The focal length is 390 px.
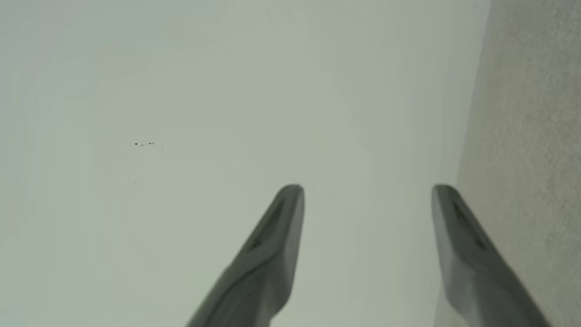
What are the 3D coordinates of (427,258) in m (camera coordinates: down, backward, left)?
(0.207, -0.802, -0.294)

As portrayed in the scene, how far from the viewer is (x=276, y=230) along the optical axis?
0.096m

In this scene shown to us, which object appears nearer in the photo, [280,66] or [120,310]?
[280,66]

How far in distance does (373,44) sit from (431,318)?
0.720 metres

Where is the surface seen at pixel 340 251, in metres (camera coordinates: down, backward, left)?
(0.186, -0.820, -0.106)

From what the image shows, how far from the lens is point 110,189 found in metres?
0.796

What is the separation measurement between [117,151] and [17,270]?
465 millimetres

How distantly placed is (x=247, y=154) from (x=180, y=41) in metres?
0.208

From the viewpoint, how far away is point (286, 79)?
61.7 cm

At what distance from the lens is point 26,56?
2.148ft

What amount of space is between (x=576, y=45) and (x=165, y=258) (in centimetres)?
87.0

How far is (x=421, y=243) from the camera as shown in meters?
0.780

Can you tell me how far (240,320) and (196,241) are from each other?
2.652 feet

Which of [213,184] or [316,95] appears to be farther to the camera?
[213,184]

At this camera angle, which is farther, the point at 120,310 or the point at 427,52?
the point at 120,310

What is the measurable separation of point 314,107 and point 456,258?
0.569 metres

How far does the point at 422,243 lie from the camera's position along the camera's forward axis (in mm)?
780

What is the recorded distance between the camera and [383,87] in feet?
1.961

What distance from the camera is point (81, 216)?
2.770ft

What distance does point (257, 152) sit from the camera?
2.307ft

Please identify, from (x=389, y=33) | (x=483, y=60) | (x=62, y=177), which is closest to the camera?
(x=483, y=60)

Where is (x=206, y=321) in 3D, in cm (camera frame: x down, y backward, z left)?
(2.9, -7.5, 1.5)

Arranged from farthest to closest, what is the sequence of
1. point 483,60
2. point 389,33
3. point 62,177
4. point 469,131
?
point 62,177 > point 389,33 > point 469,131 > point 483,60
